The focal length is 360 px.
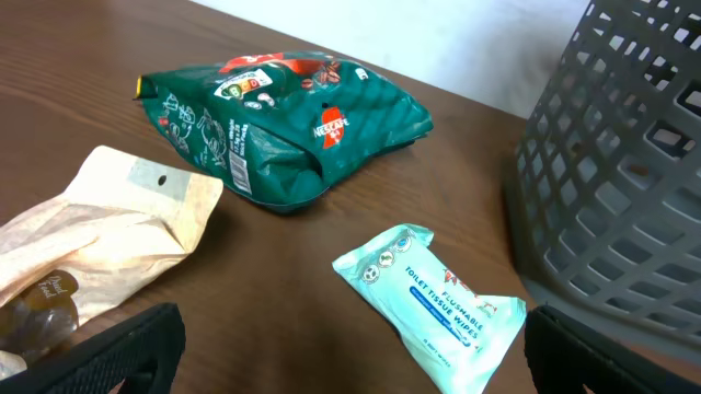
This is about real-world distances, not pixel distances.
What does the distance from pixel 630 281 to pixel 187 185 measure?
303mm

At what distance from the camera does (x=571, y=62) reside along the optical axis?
32.0 centimetres

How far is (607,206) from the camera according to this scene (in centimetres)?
22.6

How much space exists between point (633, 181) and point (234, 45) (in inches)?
19.69

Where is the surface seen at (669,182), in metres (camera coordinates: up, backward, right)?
(0.009, -0.192, 0.173)

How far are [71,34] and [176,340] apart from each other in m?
0.50

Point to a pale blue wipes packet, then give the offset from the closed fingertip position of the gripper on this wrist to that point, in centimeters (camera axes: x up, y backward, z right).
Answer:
[432, 301], offset (-3.2, -13.1, 5.1)

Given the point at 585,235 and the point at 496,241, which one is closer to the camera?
the point at 585,235

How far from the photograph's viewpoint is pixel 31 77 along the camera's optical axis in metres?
0.35

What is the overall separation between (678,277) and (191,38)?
1.906ft

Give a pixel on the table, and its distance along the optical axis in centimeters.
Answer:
(351, 377), 22.3 centimeters

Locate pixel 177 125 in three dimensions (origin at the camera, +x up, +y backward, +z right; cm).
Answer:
(6.2, -30.0, -14.9)

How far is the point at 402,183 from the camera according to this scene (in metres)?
0.38

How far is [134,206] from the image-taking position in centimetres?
24.4

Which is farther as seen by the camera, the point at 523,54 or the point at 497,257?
the point at 523,54

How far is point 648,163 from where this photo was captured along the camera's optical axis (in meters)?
0.20

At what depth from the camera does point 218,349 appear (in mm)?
215

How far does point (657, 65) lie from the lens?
218 millimetres

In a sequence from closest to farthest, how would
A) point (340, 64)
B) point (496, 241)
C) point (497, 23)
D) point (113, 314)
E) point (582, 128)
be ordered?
1. point (113, 314)
2. point (582, 128)
3. point (340, 64)
4. point (496, 241)
5. point (497, 23)
